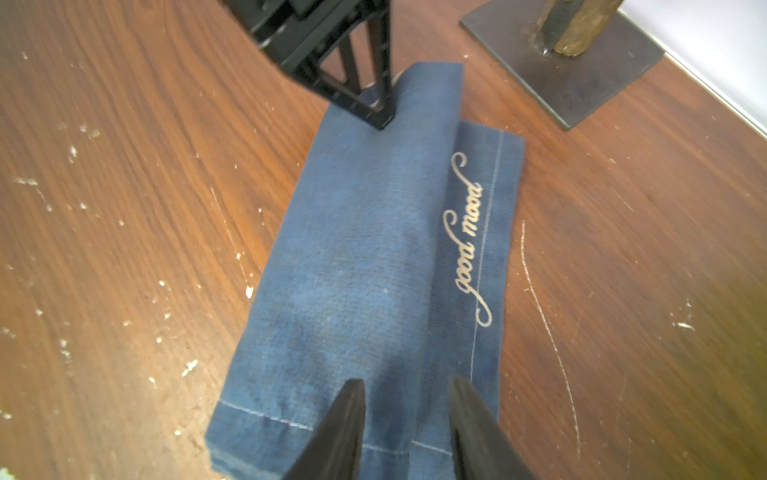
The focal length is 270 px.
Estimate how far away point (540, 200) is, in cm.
21.3
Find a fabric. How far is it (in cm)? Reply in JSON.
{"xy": [379, 301], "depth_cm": 13.1}
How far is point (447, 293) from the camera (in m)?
0.179
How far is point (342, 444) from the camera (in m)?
0.061
